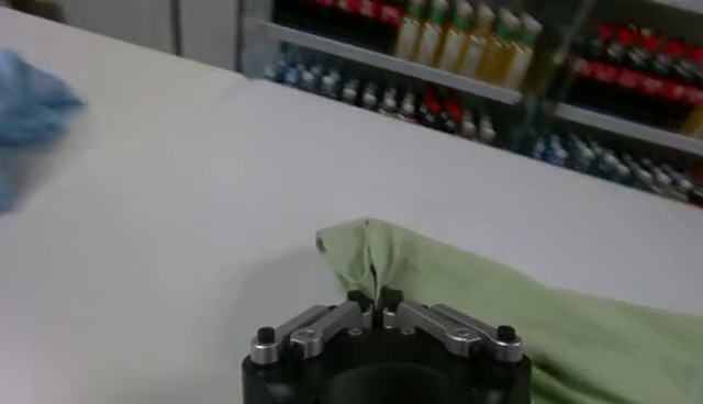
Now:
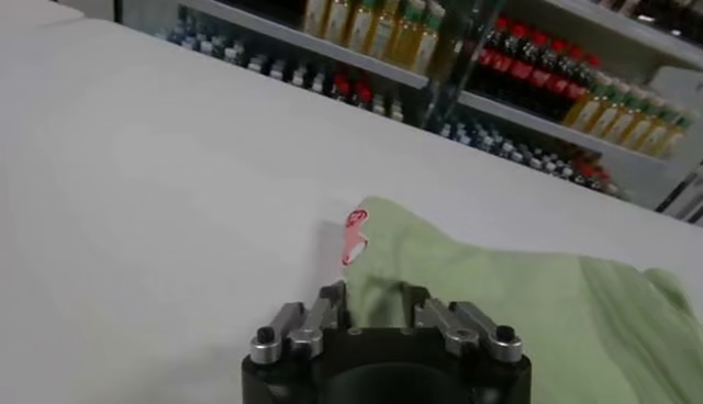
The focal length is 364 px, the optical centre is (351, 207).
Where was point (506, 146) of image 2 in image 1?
[608, 157]
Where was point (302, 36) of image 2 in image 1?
[394, 61]
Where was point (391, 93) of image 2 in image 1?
[481, 109]
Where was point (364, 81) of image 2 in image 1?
[454, 99]
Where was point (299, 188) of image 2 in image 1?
[439, 226]
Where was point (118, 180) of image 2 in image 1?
[307, 224]
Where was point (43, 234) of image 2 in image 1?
[274, 270]
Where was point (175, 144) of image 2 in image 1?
[337, 190]
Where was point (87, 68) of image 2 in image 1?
[259, 126]
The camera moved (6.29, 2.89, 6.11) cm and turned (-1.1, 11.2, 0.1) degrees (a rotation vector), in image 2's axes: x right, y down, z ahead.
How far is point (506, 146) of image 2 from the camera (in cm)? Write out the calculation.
Match in image 1: (608, 157)
Lens distortion: small
Corrected for the turn = (608, 157) rotated by (1.1, -11.2, -0.1) degrees = (514, 155)
Parallax in y = 155 - 146 = 9 px, too small to triangulate
Depth: about 131.6 cm
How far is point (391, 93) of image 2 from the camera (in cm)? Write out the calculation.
Match in image 1: (481, 109)
Lens distortion: small
Corrected for the turn = (481, 109) rotated by (1.1, -11.2, -0.1) degrees = (405, 106)
Parallax in x = 405 - 391 = 14 px
Pixels from centre = 405 - 351 = 54 px
Depth = (focal length * move right - pixels from centre * move ahead) / parallax = (364 * 6.29 - 54 * 6.11) / 14 = (2289.56 - 329.94) / 14 = 1959.62 / 14 = 140.0 cm
